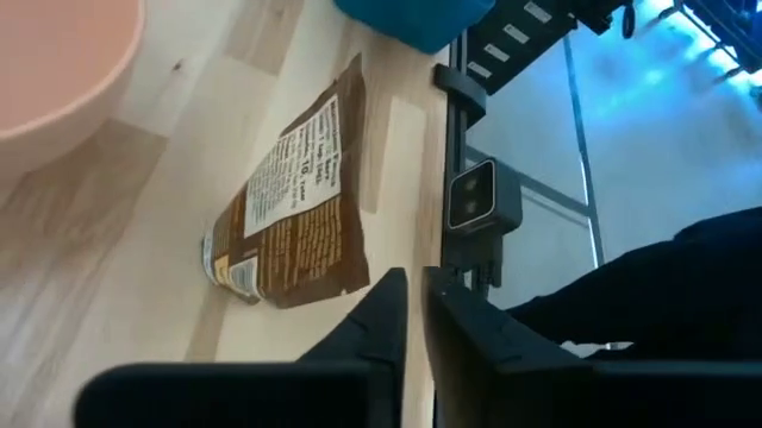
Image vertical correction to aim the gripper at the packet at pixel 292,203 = up
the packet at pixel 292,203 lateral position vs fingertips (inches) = left 2
